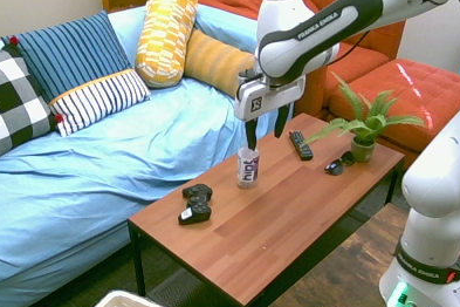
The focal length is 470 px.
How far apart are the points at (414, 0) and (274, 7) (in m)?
0.282
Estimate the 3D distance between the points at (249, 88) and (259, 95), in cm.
3.2
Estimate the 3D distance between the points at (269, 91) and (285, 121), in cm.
12.3
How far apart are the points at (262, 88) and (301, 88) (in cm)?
13.7
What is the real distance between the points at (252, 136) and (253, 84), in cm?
13.3
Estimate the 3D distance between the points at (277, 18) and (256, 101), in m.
0.182
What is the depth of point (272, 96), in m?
1.036
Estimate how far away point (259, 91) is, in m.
0.997
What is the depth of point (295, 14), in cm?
90.4
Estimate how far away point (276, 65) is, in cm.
84.1
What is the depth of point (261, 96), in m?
1.015
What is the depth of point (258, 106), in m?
1.017
